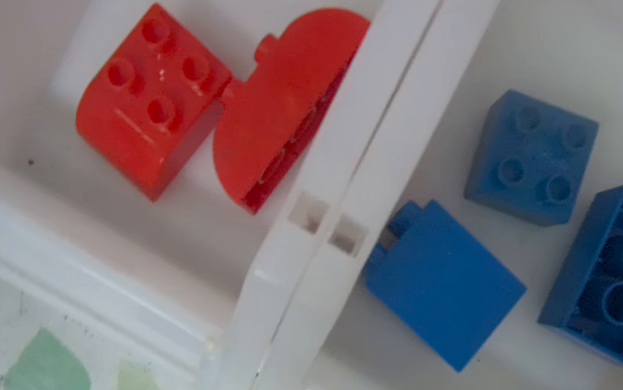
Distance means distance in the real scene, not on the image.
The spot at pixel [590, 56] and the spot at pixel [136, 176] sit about 16 centimetres from each other.
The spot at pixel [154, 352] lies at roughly 16 centimetres from the camera.
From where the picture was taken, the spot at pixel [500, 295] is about 16 centimetres away.
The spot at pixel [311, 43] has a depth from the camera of 17 centimetres.
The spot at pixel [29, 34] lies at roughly 19 centimetres from the camera.
